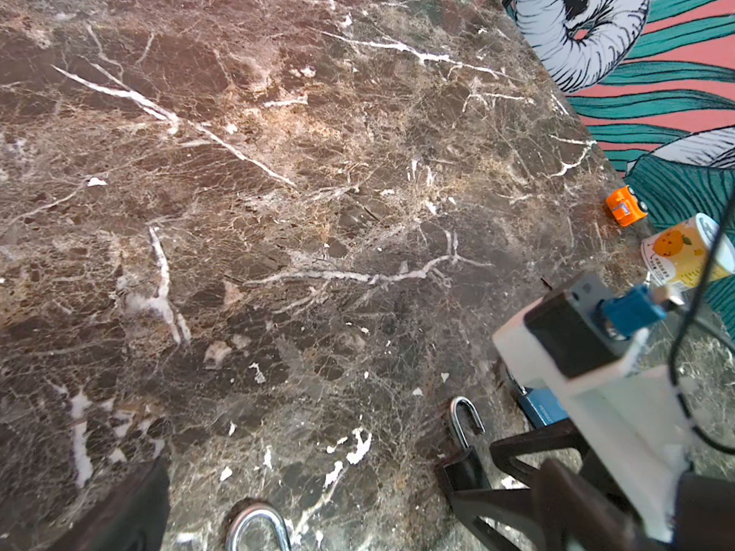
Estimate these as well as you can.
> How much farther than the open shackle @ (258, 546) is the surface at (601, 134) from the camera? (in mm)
465 millimeters
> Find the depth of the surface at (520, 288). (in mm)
370 millimeters
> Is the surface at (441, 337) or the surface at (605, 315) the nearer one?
the surface at (605, 315)
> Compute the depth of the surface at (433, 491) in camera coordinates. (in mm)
249 millimeters
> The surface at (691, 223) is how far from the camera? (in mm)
471 millimeters
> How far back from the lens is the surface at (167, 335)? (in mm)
208 millimeters
